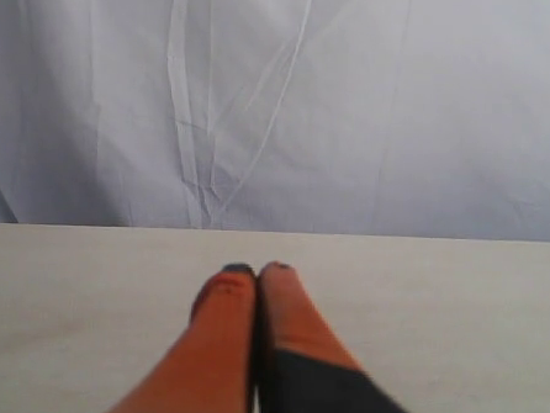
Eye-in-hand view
d(the spot at pixel x=32, y=136, the spot at pixel x=417, y=384) (cm): 39
Euclidean distance the spot at pixel x=276, y=392 to the spot at pixel x=135, y=101 (cm): 50
direct distance the spot at pixel x=91, y=395–the spot at pixel x=264, y=190 (cm): 28
range offset the spot at pixel x=91, y=395 behind the spot at pixel x=276, y=392 (cm): 28
sensor-to-spot at pixel x=417, y=384 distance (cm): 38
depth reading for the spot at pixel x=264, y=190 (cm): 59
camera-to-spot at pixel x=135, y=101 distance (cm): 55
the spot at pixel x=204, y=90 depth (from camera) (cm): 55
